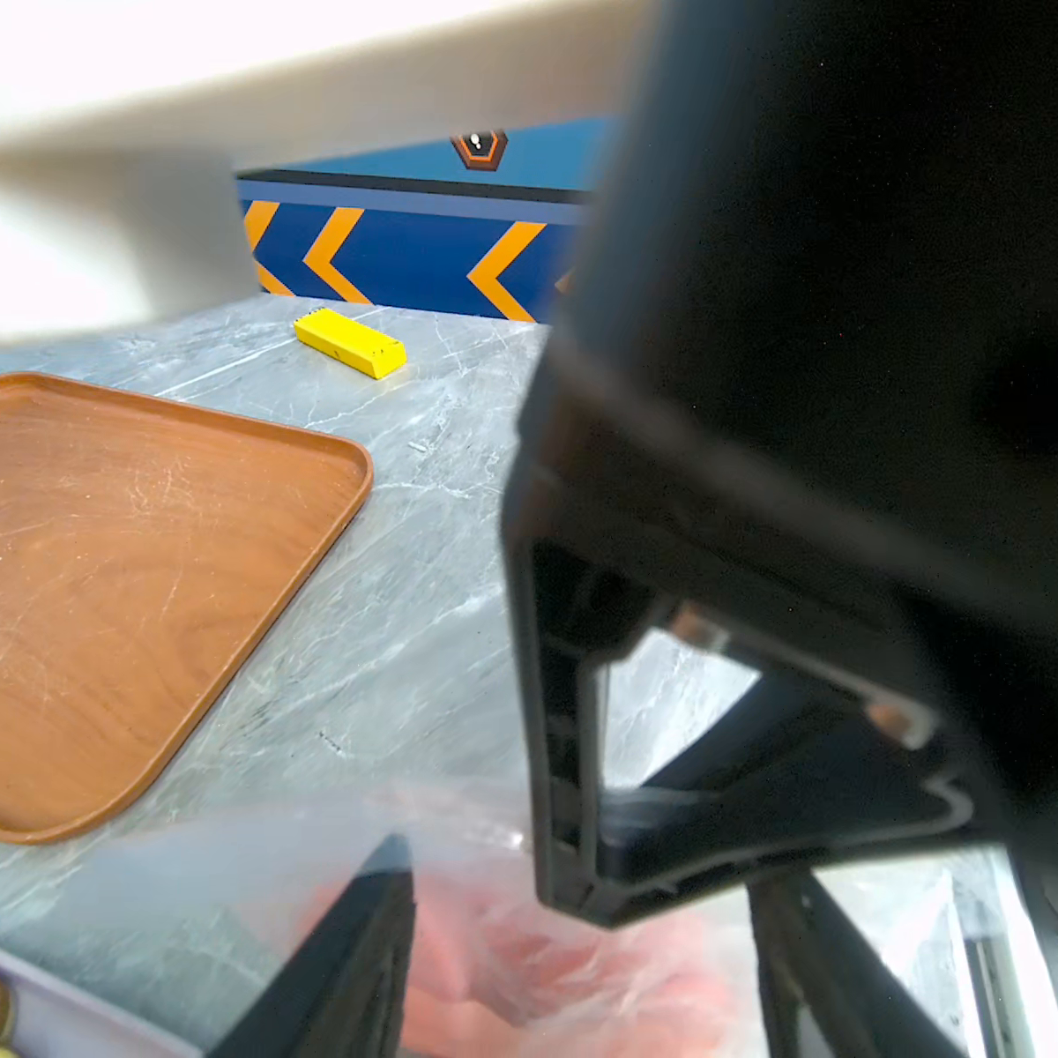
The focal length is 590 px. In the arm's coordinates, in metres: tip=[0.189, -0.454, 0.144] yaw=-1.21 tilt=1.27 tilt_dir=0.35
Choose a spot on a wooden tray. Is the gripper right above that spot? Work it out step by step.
Wooden tray: at (31, 575)
Going straight down, the gripper lands at: (586, 854)
Gap right in the picture ≈ -0.277 m
Gap up in the picture ≈ 0.164 m
Picture right, in the arm's axes = (cos(yaw), sin(yaw)) = (cos(-1.21), sin(-1.21)) = (0.353, -0.936)
Picture up, in the arm's axes = (-sin(yaw), cos(yaw)) = (0.936, 0.353)
Move = gap right × picture right + gap up × picture up = -0.277 × (0.353, -0.936) + 0.164 × (0.936, 0.353) = (0.056, 0.317) m
New position = tip + move = (0.189, -0.454) + (0.056, 0.317) = (0.245, -0.137) m
Distance to move = √(0.056² + 0.317²) = 0.322 m
Lined up (within 0.02 m)? 0.322 ≥ 0.02, so no
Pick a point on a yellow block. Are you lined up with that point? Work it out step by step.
Yellow block: at (360, 346)
Going straight down, the gripper lands at: (586, 854)
Gap right in the picture ≈ -0.158 m
Gap up in the picture ≈ 0.350 m
Picture right, in the arm's axes = (cos(yaw), sin(yaw)) = (cos(-1.21), sin(-1.21)) = (0.353, -0.936)
Picture up, in the arm's axes = (-sin(yaw), cos(yaw)) = (0.936, 0.353)
Move = gap right × picture right + gap up × picture up = -0.158 × (0.353, -0.936) + 0.350 × (0.936, 0.353) = (0.272, 0.271) m
New position = tip + move = (0.189, -0.454) + (0.272, 0.271) = (0.461, -0.183) m
Distance to move = √(0.272² + 0.271²) = 0.384 m
Lined up (within 0.02 m)? 0.384 ≥ 0.02, so no
